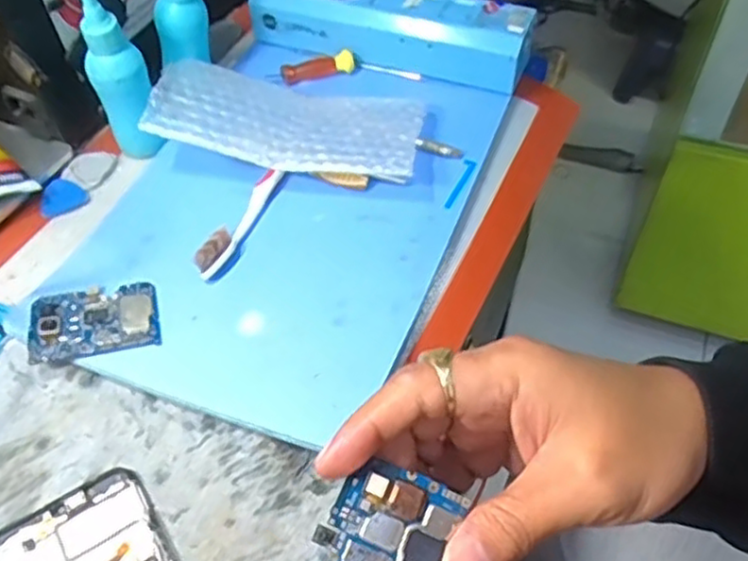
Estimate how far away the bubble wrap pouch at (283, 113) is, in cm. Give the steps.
Opposite edges: (147, 101), (415, 150)
Physical size ~ 17.5 cm
Size in pixels = sqrt((415 - 147)**2 + (150 - 101)**2) = 272 px
Focal length ~ 700 px
Distance = focal length * physical size / size in pixels = 700 * 17.5 / 272 = 45.0 cm
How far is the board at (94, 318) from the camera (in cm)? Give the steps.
Opposite edges: (28, 334), (159, 315)
Physical size ~ 7.2 cm
Size in pixels = sqrt((159 - 28)**2 + (334 - 315)**2) = 132 px
Distance = focal length * physical size / size in pixels = 700 * 7.2 / 132 = 38.2 cm
